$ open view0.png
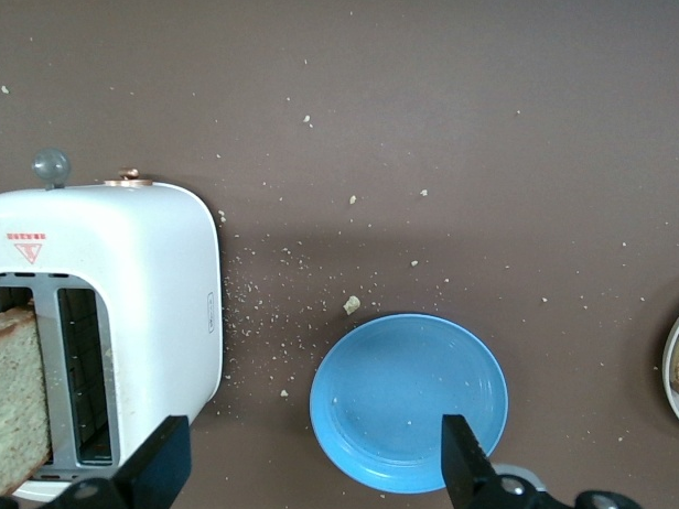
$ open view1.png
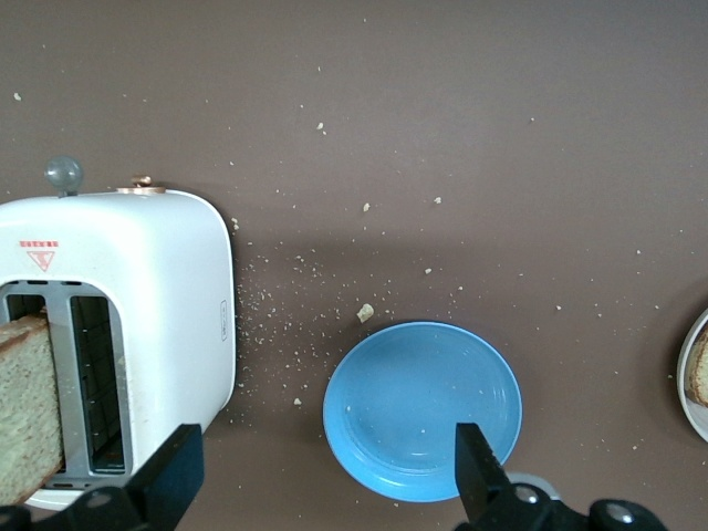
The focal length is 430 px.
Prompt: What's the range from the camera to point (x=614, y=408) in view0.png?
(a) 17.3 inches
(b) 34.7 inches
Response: a

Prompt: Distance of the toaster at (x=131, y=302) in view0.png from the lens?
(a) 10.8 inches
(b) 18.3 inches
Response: a

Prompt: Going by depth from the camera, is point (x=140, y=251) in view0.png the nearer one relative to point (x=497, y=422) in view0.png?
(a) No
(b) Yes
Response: b

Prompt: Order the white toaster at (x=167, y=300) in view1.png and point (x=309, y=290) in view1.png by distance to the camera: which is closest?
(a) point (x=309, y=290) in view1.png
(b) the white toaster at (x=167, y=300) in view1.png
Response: b

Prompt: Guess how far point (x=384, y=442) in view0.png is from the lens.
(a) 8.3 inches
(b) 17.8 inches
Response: b

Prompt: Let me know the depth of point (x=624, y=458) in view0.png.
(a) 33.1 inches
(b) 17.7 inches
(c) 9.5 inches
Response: b

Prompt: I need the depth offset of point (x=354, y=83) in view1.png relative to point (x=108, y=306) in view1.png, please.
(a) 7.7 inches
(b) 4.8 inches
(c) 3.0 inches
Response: b

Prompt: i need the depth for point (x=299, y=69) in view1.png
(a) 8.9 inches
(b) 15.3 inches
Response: b

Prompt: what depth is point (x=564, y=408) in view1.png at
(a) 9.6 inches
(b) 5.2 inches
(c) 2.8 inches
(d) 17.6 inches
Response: d

